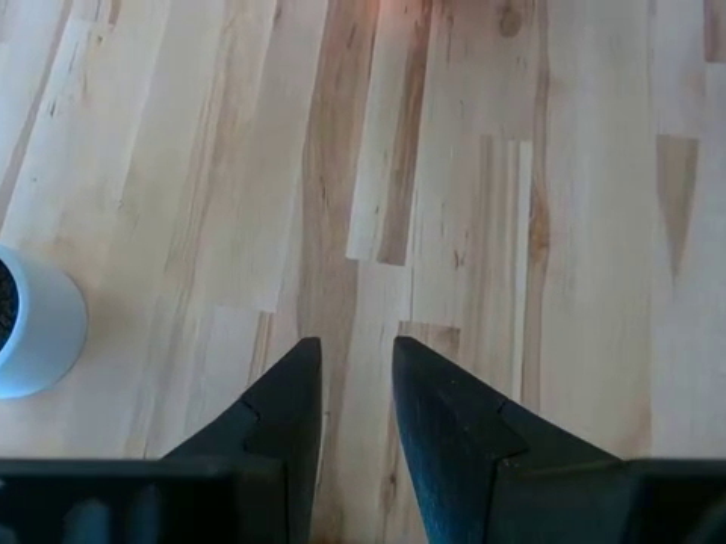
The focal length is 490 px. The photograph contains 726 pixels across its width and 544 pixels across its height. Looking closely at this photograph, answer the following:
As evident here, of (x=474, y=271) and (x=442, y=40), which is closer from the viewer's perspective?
(x=474, y=271)

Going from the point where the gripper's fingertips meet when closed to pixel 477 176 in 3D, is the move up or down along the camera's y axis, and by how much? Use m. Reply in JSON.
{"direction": "up", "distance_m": 0.094}

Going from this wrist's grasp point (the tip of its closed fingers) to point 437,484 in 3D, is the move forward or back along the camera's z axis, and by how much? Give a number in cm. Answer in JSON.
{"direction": "back", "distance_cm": 2.8}

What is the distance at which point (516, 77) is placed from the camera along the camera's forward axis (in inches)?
16.07

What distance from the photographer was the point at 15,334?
267 mm

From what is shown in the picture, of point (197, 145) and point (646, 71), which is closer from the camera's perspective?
point (197, 145)

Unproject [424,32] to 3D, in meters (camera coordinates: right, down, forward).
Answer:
(0.050, -0.200, 0.414)

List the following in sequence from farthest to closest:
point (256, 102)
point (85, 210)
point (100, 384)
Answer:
point (256, 102), point (85, 210), point (100, 384)

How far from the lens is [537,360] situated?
0.354 metres

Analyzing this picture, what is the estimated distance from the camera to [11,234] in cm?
35.2

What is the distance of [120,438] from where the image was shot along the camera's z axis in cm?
32.3

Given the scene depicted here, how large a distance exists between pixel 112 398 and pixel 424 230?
0.839 ft

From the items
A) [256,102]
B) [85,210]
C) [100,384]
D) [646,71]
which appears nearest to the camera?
[100,384]

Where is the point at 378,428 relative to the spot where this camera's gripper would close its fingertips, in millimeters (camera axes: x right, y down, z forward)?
(10, 87, 226)

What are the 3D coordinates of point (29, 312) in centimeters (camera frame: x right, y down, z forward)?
(-19.9, 2.4, 27.2)

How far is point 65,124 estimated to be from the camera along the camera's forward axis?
14.81 inches

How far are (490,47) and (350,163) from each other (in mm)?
156

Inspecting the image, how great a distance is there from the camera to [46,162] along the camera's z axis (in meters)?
0.368

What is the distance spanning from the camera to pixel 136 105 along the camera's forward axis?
38.4 cm

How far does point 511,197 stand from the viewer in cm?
38.3

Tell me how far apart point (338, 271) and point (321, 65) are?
0.175 m

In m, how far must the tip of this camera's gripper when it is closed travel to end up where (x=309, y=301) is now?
0.247

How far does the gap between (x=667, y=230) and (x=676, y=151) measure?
6.6 centimetres

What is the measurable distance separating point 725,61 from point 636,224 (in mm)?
166

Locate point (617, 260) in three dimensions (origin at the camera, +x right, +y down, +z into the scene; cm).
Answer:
(18.5, -0.8, 37.5)

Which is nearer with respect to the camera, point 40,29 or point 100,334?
point 100,334

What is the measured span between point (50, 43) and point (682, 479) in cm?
50.5
